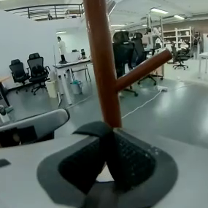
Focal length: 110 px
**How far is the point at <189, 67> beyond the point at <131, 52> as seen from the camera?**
Approx. 2.19 meters

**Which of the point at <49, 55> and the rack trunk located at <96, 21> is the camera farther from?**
The point at <49, 55>

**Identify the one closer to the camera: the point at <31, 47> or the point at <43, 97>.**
The point at <43, 97>

